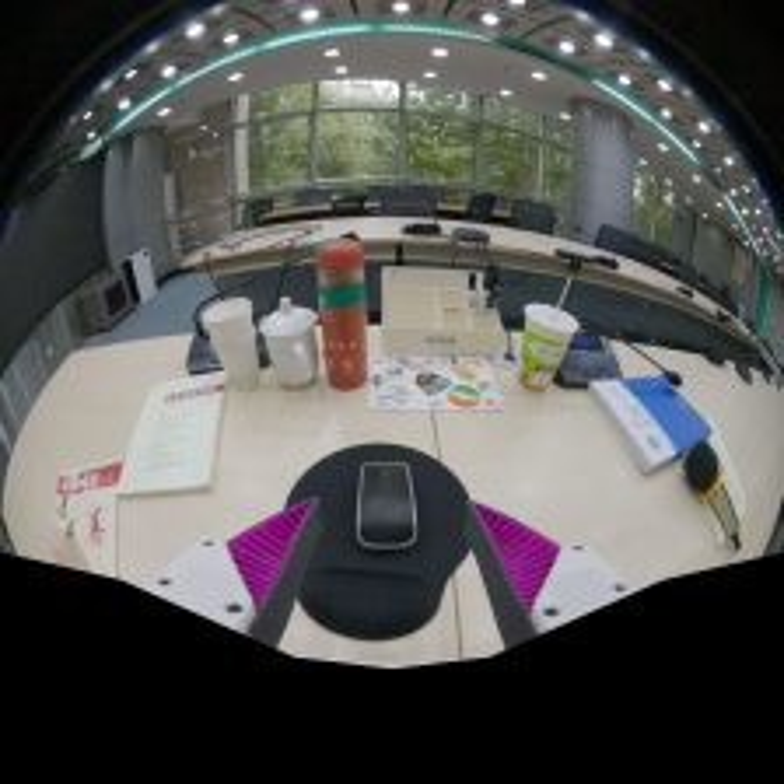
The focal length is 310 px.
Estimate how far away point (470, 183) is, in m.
4.017
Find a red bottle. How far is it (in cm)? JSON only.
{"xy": [337, 264], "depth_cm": 36.3}
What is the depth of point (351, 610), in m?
0.223
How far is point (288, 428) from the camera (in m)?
0.417
